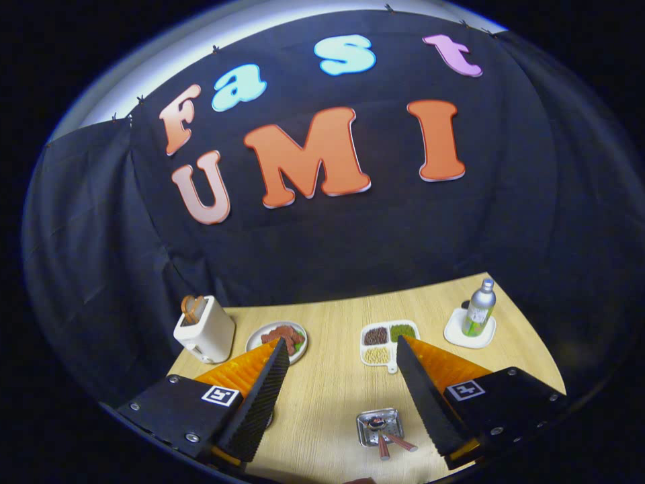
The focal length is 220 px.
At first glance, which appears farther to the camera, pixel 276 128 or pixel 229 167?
pixel 229 167

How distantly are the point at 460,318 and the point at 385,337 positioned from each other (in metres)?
0.22

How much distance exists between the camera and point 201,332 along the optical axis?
0.48m

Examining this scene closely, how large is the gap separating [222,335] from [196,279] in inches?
19.95

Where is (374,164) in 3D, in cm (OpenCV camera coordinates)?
(14.5, -25.7, 58.3)

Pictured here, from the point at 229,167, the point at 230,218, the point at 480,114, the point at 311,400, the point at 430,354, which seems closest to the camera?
the point at 430,354

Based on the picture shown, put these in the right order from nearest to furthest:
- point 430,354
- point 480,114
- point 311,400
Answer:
point 430,354 < point 311,400 < point 480,114

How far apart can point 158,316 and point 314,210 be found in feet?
3.10

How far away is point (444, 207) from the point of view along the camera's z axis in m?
0.61

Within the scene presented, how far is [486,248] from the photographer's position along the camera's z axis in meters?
0.64

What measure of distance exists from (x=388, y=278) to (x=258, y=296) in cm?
56.4

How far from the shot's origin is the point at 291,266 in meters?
0.81

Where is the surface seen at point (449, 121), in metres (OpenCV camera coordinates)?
(0.355, -0.411, 0.469)

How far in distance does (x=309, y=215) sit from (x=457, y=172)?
495 mm

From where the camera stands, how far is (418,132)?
51.0 centimetres

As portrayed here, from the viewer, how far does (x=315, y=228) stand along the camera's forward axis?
717 millimetres

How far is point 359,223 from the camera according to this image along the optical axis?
2.238 feet

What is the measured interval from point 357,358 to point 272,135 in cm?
74.0

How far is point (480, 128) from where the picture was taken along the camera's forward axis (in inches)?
17.83

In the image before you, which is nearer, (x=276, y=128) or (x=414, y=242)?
(x=276, y=128)

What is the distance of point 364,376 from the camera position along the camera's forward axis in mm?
405

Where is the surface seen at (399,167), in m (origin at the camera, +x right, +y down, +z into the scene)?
(0.217, -0.251, 0.574)

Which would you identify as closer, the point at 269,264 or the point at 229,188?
the point at 229,188
